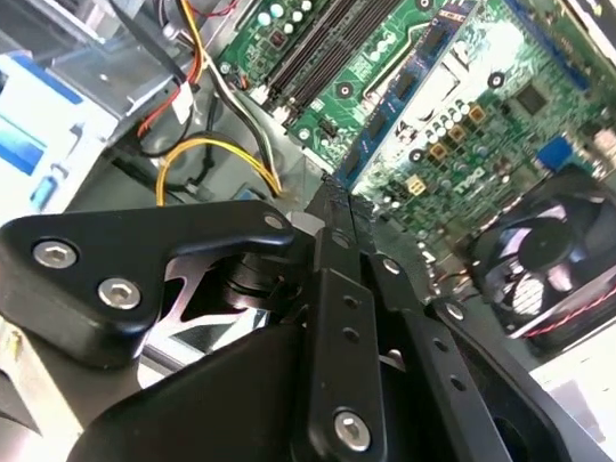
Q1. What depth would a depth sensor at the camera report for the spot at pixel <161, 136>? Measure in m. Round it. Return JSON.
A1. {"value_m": 0.35}

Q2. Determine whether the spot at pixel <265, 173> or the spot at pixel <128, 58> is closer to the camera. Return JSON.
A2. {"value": "spot at pixel <128, 58>"}

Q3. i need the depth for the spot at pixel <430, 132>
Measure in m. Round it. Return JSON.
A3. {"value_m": 0.34}

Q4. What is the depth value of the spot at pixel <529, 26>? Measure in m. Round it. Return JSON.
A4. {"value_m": 0.30}

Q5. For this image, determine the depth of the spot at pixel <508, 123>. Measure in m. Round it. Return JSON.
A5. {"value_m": 0.33}

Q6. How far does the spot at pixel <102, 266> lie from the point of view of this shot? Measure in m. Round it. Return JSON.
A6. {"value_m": 0.08}

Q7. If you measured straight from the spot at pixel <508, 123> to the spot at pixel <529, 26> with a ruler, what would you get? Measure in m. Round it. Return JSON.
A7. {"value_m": 0.07}

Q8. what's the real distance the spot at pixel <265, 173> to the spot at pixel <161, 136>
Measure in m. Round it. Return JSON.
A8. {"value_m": 0.09}

